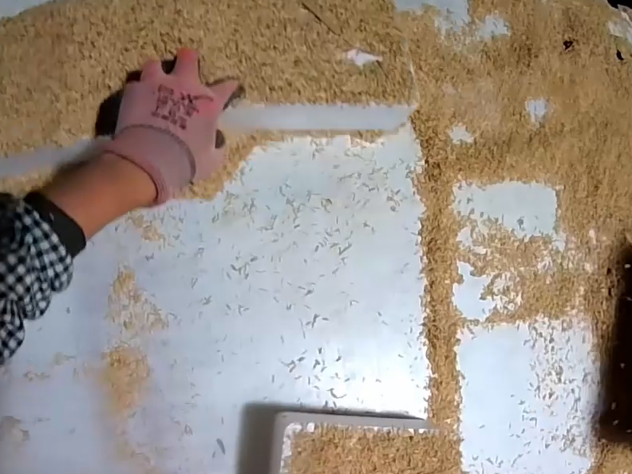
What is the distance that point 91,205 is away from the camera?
1.042 ft

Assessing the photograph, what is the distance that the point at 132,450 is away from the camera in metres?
0.429

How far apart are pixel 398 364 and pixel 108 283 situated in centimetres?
31.7

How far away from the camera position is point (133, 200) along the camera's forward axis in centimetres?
33.2

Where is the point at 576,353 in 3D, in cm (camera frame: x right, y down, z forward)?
(35.1, 14.0, 57.5)

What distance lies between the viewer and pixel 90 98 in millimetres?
413

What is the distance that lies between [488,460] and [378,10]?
537 mm

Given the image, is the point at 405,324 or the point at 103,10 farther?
the point at 405,324

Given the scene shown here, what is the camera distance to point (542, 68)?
2.066 feet

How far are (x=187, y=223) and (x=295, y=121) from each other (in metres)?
0.160

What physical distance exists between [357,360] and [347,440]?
105 millimetres

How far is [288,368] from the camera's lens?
1.577 feet

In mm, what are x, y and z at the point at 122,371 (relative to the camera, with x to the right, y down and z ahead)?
(-191, 128, 444)

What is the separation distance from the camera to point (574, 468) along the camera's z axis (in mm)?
540

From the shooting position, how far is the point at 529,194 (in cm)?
59.9

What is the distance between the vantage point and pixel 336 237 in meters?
0.522

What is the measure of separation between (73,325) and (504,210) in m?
0.511

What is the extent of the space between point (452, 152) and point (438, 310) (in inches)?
7.45

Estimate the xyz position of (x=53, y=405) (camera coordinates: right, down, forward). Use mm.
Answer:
(-264, 160, 418)
